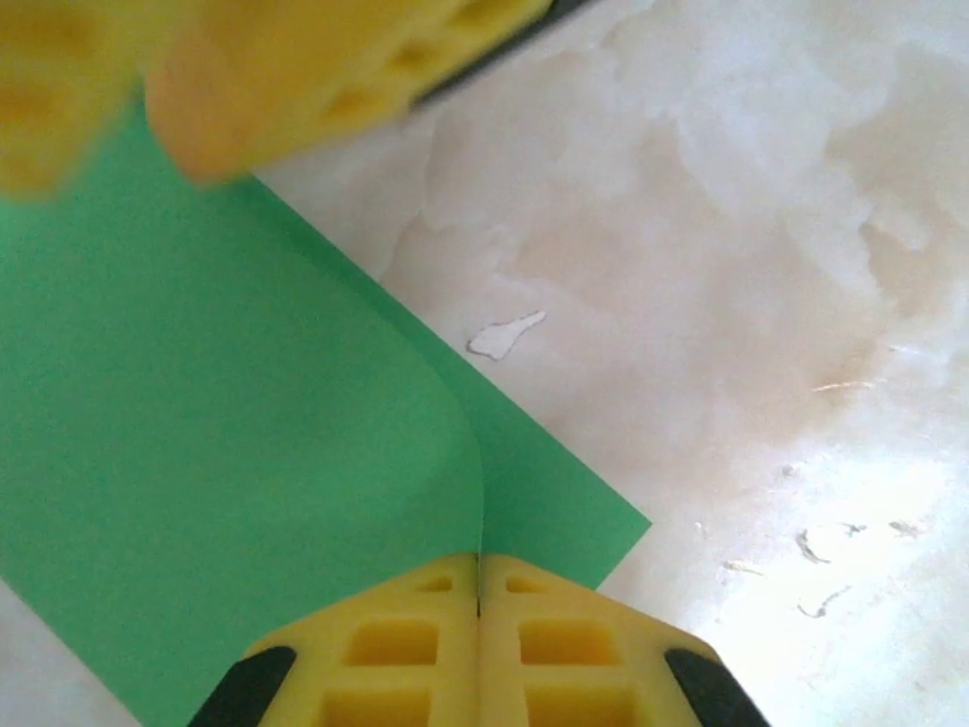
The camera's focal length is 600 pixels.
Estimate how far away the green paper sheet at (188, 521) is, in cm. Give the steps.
Actual span ≈ 9.9 cm
Edge pixels: (76, 651), (386, 295)
Apparent span = √((386 - 76)² + (651 - 295)²) = 472 px
Distance = focal length × actual span / apparent span = 600 × 9.9 / 472 = 12.6 cm
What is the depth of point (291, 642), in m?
0.07
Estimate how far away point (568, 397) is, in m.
0.12
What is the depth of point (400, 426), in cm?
12.1
